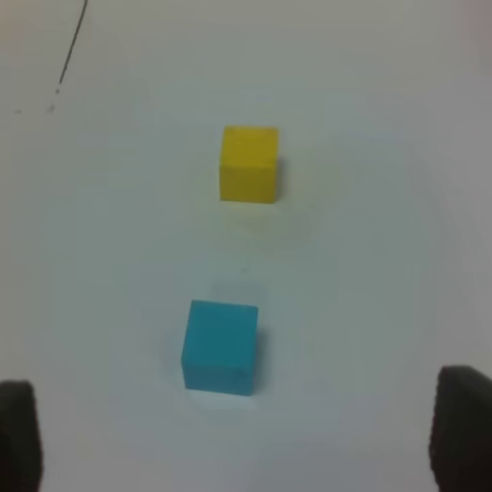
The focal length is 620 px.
- A scanner reads this picture one horizontal line at a time, beginning with the top line. Which of the sky-blue cube seen at (x=219, y=345) or the yellow cube seen at (x=248, y=163) does it reach first?
(A) the sky-blue cube
(B) the yellow cube
- (B)
- If you crop this photo a little at a time from the bottom edge, which of the yellow cube seen at (x=248, y=163) or the sky-blue cube seen at (x=219, y=345) gets cut off first?
(A) the yellow cube
(B) the sky-blue cube
- (B)
